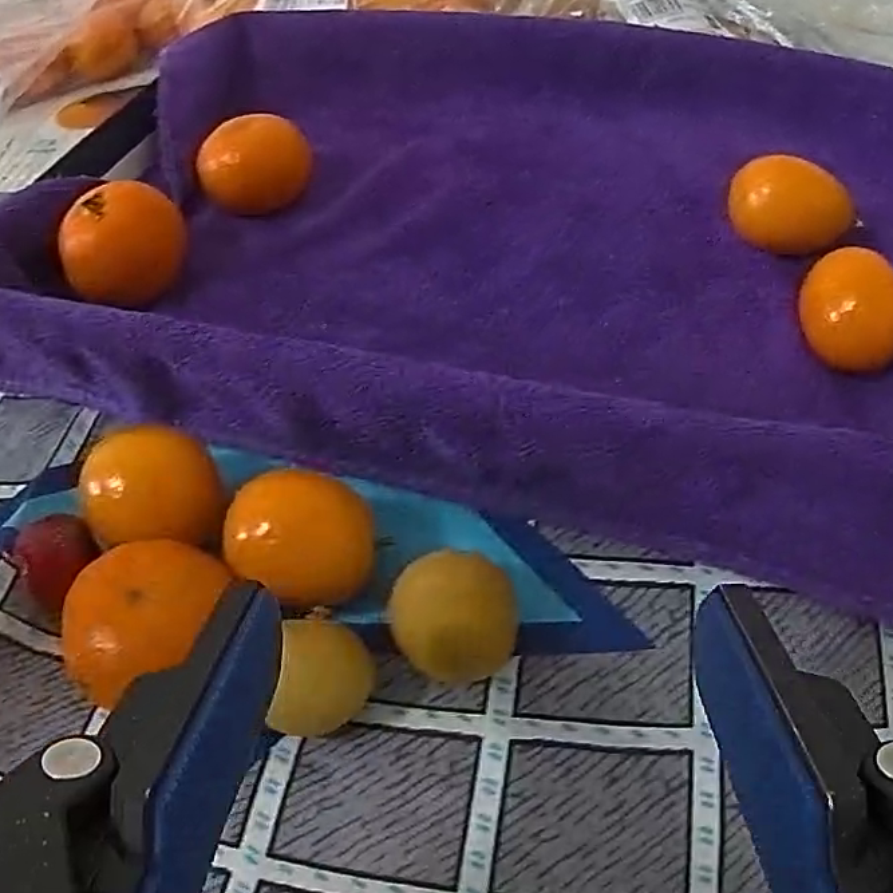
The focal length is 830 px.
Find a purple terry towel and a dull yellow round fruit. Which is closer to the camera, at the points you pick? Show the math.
Purple terry towel: pixel (512, 305), depth: about 23.8 cm
Dull yellow round fruit: pixel (453, 601), depth: about 15.5 cm
Depths: 15.5 < 23.8
Closer: dull yellow round fruit
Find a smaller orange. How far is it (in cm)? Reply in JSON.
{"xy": [252, 161], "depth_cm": 26.4}
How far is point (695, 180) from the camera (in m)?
0.282
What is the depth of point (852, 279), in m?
0.202
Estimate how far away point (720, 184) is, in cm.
27.9
